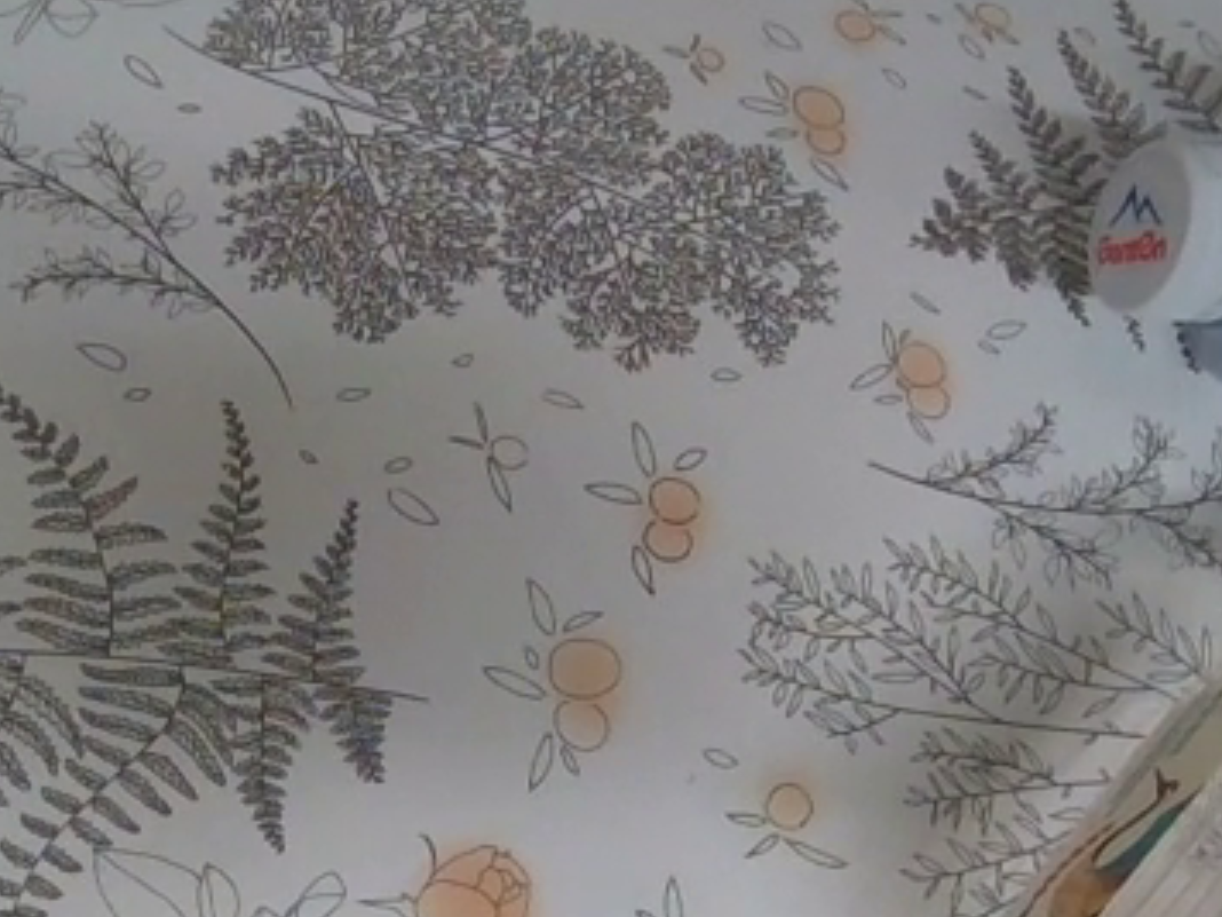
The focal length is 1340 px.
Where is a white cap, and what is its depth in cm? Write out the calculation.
Pixel: (1182, 238)
Opposite edges: (1187, 142), (1187, 321)
Size in pixels = 321 − 142 = 179 px
Actual size ≈ 3.1 cm
Depth = focal length × actual size / size in pixels = 1340 × 3.1 / 179 = 23.2 cm
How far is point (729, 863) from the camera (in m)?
0.23
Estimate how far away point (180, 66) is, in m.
0.25
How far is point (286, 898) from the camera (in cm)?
21.4
